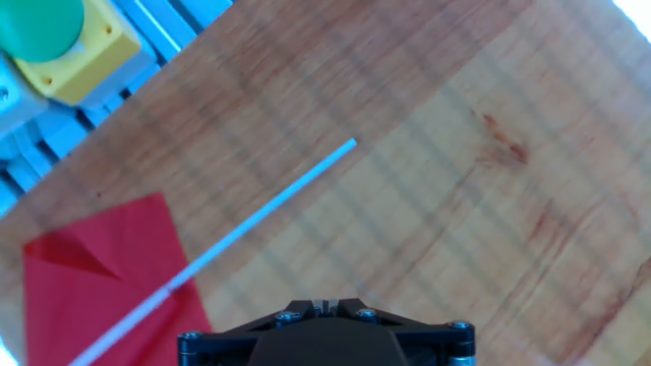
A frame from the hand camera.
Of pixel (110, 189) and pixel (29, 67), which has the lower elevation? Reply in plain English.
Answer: It's pixel (110, 189).
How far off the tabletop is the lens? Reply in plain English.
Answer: The camera is at 38 cm.
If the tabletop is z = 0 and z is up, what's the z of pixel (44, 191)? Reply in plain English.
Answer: It's 0 cm up.
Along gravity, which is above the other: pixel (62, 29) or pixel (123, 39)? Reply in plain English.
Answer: Pixel (62, 29) is higher.
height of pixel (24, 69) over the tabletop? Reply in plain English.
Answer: It's 7 cm up.
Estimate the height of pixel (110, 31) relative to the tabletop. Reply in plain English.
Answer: Its height is 6 cm.
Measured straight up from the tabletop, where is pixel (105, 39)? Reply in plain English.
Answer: Its height is 7 cm.
